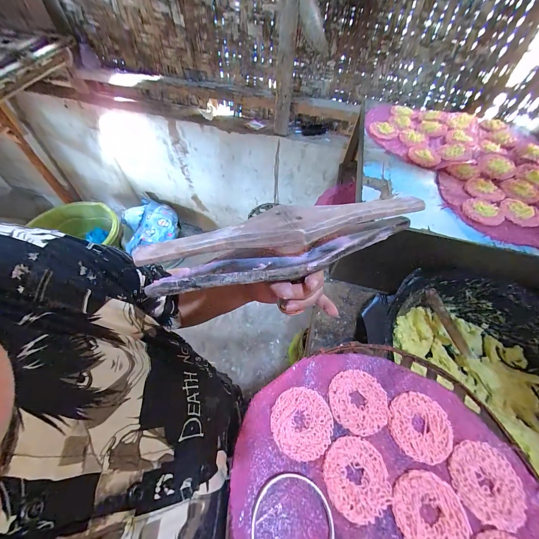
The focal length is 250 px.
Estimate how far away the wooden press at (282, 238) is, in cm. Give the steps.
Edge pixels: (144, 290), (424, 203)
Real size ≈ 26.8 cm
Size in pixels = √((424 - 144)² + (290 - 203)²) = 293 px
Depth = focal length · real size / size in pixels = 250 · 26.8 / 293 = 22.9 cm
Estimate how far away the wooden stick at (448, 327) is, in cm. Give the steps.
Edge pixels: (427, 290), (468, 358)
Real size ≈ 17.7 cm
Size in pixels = √((468 - 427)² + (358 - 290)²) = 79 px
Depth = focal length · real size / size in pixels = 250 · 17.7 / 79 = 56.0 cm
